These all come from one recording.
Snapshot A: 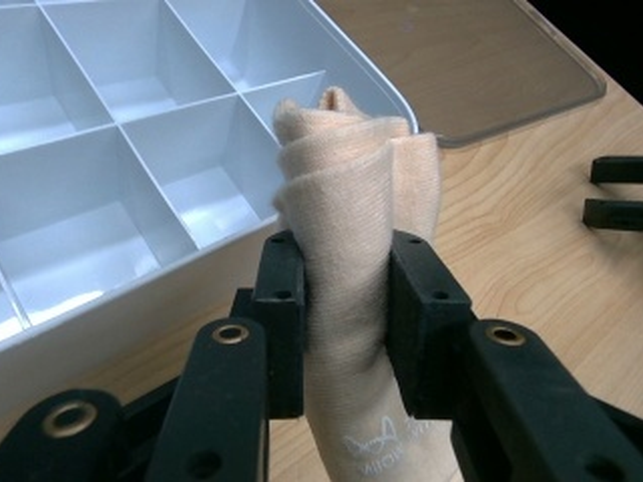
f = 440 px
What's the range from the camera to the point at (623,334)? 30.5 cm.
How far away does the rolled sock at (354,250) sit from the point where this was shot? 8.7 cm.
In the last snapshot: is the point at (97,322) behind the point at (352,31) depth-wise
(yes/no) No.
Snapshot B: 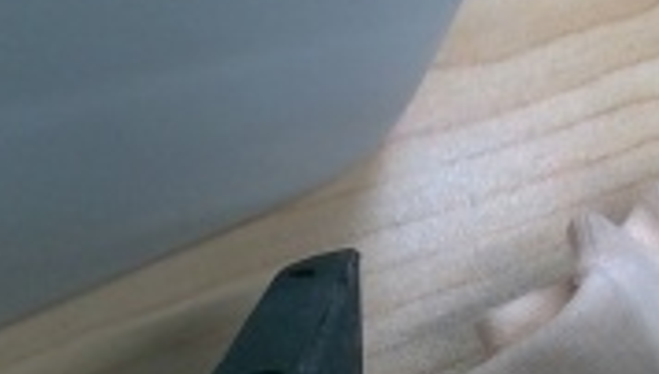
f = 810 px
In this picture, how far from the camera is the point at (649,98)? 16.6 cm.
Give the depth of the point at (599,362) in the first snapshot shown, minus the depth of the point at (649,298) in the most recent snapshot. 17.1 cm.
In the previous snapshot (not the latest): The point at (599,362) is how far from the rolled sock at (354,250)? 27.1 cm.
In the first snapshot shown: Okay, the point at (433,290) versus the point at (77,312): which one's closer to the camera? The point at (433,290).
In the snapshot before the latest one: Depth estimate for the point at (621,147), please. 44.5 cm.
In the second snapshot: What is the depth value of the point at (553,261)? 14.1 cm.
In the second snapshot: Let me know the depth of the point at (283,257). 13.3 cm.
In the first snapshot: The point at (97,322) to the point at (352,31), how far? 33.9 cm.
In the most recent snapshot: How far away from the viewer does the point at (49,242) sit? 10.3 cm.
